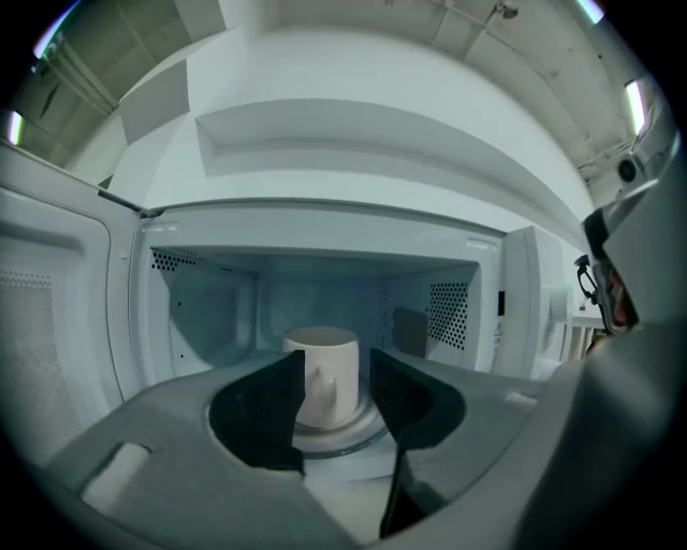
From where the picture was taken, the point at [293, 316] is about 0.353 metres away.
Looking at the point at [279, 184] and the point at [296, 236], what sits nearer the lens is the point at [296, 236].
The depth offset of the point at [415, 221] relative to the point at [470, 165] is -0.413 metres.
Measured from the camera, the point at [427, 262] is 0.130 metres away.
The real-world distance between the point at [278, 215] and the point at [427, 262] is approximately 0.123 metres.
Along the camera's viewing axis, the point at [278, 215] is 0.099 metres out.
